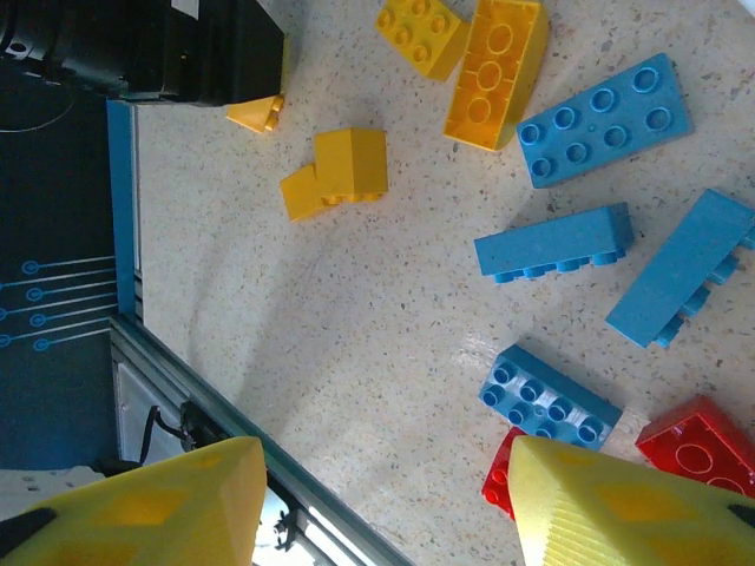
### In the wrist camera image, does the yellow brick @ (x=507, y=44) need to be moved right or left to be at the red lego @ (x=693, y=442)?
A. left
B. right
B

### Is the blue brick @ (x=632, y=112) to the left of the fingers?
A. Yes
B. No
B

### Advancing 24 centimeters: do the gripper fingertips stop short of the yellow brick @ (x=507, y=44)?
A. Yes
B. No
B

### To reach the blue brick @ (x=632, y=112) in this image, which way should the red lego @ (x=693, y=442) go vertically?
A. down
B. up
B

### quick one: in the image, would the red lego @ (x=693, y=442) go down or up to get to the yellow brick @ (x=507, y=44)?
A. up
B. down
A

